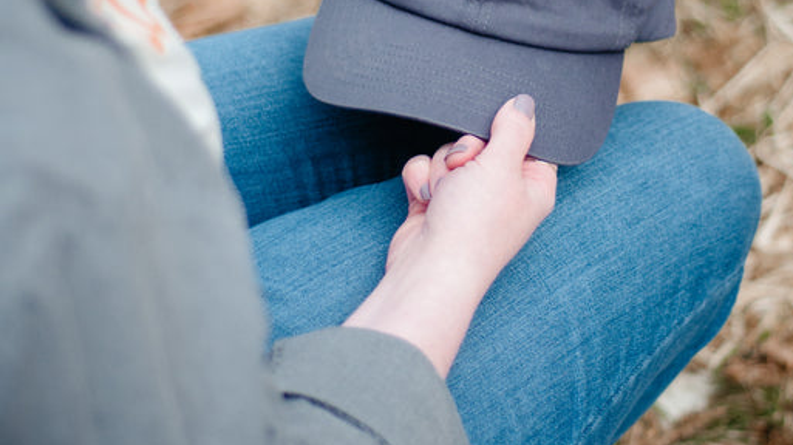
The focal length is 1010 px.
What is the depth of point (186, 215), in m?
0.331
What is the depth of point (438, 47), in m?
0.575
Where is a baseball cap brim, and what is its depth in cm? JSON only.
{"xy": [455, 74], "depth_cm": 56.6}
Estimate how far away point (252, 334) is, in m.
0.336
